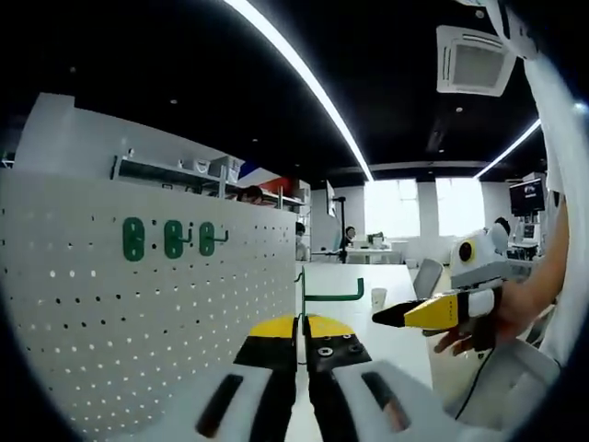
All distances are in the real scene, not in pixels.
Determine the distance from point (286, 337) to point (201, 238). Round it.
I'd say 19 cm.

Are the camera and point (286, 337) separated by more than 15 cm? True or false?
False

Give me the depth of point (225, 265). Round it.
That's 26 cm.

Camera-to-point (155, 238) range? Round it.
17 cm.

